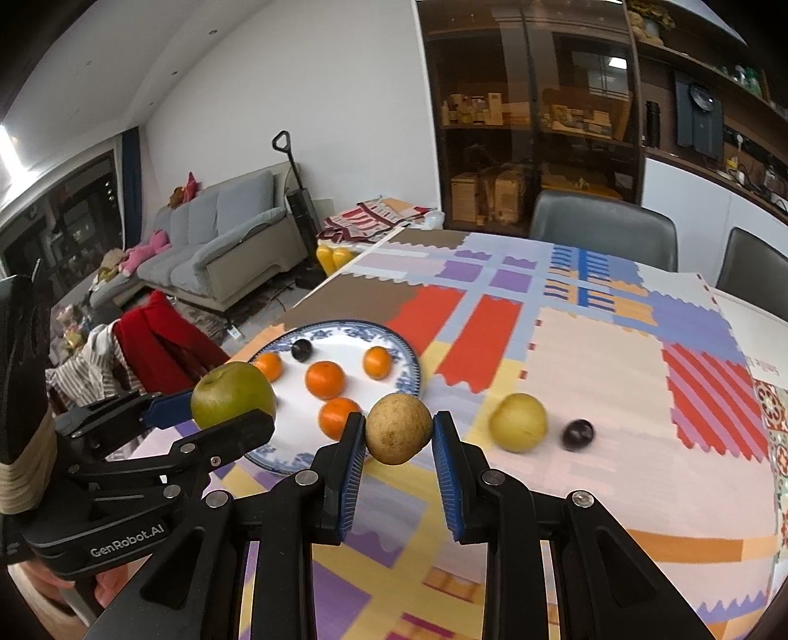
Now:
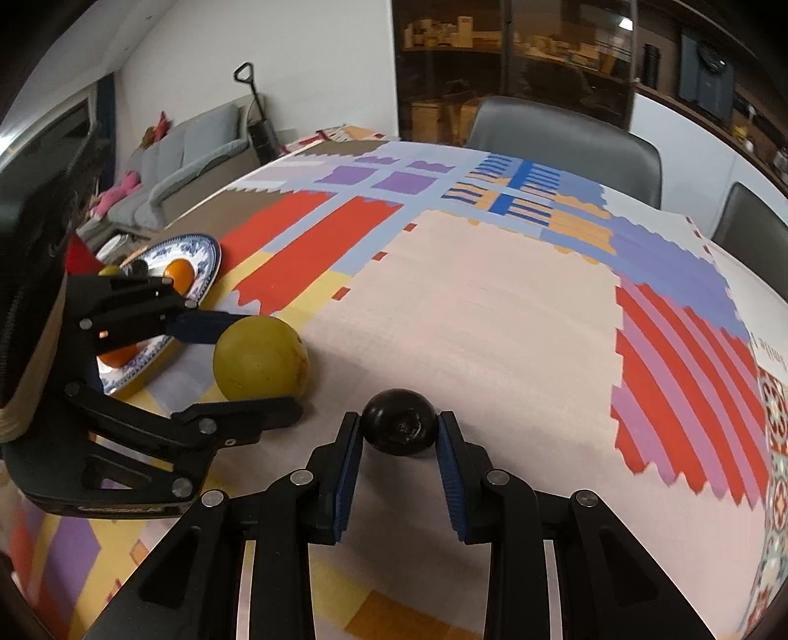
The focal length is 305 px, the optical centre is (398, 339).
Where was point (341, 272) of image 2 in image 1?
[513, 359]
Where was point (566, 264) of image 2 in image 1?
[633, 339]
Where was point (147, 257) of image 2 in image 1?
[303, 337]
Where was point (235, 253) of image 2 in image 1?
[412, 342]
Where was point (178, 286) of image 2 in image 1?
[381, 370]
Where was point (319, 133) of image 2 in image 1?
[360, 206]
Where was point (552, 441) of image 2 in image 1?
[650, 438]
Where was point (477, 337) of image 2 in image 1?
[604, 393]
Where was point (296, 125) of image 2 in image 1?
[333, 195]
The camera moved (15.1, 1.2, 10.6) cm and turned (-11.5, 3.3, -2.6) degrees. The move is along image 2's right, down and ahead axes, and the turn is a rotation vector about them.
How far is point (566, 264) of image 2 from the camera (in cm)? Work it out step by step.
Same point in image 1: (633, 339)
Lens distortion: too large to triangulate
Estimated depth ≈ 21.8 cm
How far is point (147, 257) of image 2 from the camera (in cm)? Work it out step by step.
Same point in image 1: (303, 337)
Lens distortion: too large to triangulate
Estimated depth ≈ 25.7 cm
